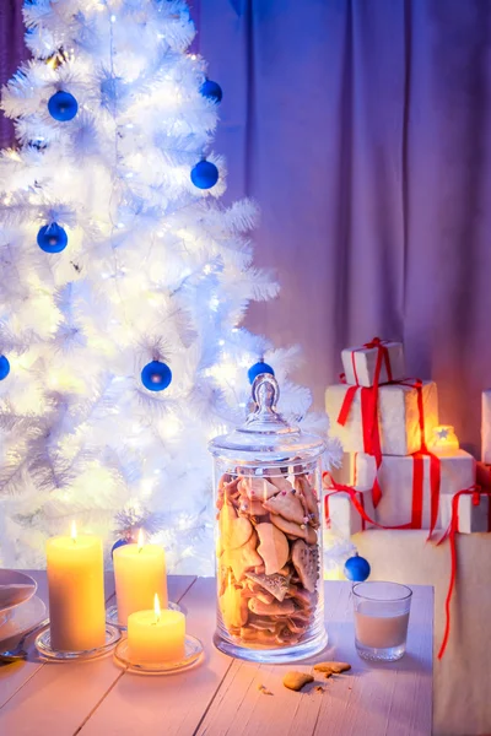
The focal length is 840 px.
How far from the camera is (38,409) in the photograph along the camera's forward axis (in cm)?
193

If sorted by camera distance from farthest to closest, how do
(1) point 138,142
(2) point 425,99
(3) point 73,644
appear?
(2) point 425,99 → (1) point 138,142 → (3) point 73,644

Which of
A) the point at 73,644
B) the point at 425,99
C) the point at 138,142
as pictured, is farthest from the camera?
the point at 425,99

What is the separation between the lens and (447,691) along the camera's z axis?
2137 millimetres

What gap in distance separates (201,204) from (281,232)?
1.82ft

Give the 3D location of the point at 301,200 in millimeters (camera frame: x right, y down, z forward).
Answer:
(159, -477, 2391)

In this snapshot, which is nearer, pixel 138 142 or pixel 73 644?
pixel 73 644

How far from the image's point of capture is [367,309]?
2377 millimetres

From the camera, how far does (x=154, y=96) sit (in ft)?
6.16

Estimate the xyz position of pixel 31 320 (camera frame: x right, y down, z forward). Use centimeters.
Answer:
(-48, -11, 188)

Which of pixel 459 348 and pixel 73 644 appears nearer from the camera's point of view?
pixel 73 644

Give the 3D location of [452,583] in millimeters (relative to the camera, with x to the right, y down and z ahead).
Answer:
(504, 525, 2047)

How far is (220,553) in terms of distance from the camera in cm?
112

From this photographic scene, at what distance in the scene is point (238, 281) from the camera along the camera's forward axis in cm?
194

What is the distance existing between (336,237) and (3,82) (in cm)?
110

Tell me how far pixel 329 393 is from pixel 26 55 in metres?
1.36

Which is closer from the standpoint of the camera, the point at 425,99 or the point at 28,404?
the point at 28,404

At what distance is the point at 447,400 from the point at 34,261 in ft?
3.94

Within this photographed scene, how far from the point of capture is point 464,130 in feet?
7.47

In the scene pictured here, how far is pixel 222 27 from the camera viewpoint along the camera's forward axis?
239 cm

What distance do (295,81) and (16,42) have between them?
0.86m

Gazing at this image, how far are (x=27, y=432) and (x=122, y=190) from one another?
0.56m

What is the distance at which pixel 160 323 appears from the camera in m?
1.79
